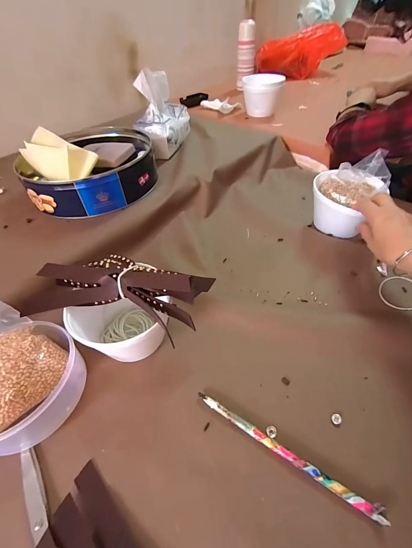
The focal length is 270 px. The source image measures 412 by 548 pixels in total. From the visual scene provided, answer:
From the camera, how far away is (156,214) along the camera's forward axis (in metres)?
0.519

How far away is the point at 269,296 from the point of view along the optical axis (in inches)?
16.43

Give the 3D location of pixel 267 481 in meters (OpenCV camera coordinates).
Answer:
(0.061, 0.205, 0.264)

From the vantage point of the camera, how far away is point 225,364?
35.1 cm

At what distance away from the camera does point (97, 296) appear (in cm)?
33.8

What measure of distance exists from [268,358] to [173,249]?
0.845 ft

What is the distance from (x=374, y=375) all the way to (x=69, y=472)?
35.9cm

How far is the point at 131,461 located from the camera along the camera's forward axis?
28.1 cm

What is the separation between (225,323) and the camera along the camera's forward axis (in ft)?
1.272

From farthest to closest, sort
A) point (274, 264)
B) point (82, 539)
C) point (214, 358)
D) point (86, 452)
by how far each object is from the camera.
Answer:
point (274, 264) > point (214, 358) > point (86, 452) > point (82, 539)

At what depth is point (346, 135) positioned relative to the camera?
64.5 centimetres

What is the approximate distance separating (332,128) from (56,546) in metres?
0.868

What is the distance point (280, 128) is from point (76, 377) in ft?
2.675

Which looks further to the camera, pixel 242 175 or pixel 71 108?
pixel 71 108

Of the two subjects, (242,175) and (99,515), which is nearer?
(99,515)

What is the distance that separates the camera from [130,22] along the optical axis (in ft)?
2.793

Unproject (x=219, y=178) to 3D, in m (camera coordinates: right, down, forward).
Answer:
(0.030, -0.213, 0.597)

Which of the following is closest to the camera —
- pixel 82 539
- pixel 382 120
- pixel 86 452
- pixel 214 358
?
pixel 82 539

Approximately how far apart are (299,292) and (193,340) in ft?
0.609

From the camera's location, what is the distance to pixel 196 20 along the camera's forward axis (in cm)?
90.5

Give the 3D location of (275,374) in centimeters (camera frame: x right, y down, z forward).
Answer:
(8.7, 12.6, 33.7)

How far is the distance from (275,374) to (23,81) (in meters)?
0.958

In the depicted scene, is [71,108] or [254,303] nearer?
[254,303]
